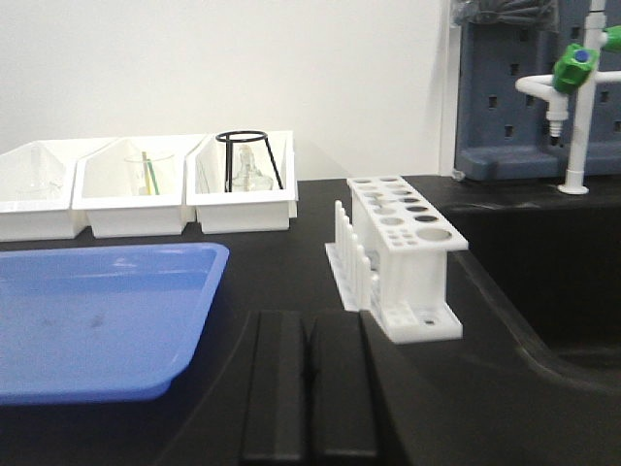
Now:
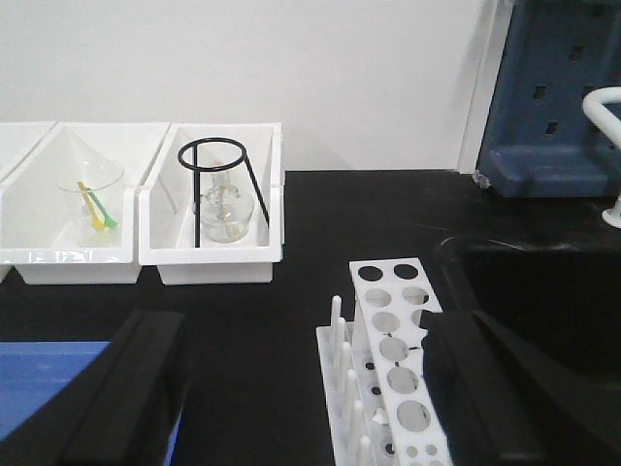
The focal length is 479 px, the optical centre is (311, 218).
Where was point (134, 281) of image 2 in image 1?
[180, 232]
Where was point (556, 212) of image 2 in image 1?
[520, 189]
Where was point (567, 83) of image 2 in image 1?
[512, 93]
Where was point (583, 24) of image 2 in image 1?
[515, 47]
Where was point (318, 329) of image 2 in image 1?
[326, 244]
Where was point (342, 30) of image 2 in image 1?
[336, 64]
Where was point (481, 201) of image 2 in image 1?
[459, 187]
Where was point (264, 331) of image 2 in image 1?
[284, 250]
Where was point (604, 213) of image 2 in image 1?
[559, 186]
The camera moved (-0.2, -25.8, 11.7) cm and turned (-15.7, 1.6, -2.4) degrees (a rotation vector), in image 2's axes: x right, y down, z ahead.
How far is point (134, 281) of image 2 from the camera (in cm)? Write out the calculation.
Same point in image 1: (180, 232)
Lens distortion: small
Without the rotation = (180, 232) rotated by (15.7, -1.6, 2.4) degrees = (163, 92)
Disparity in y = 92 - 281 = -189 px
Pixels from centre = 92 - 218 = -126 px
Depth = (focal length × move down - pixels from centre × move ahead) / disparity = (479 × (-25.8) - (-126) × 11.7) / (-189) = (-12358.2 - (-1474.2)) / (-189) = -10884 / (-189) = 57.6 cm
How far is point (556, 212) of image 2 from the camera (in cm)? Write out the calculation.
Same point in image 1: (520, 189)
Lens distortion: small
Without the rotation = (520, 189) rotated by (15.7, -1.6, 2.4) degrees = (519, 62)
Disparity in y = 62 - 212 = -150 px
Pixels from centre = 62 - 218 = -156 px
Depth = (focal length × move down - pixels from centre × move ahead) / disparity = (479 × (-25.8) - (-156) × 11.7) / (-150) = (-12358.2 - (-1825.2)) / (-150) = -10533 / (-150) = 70.2 cm
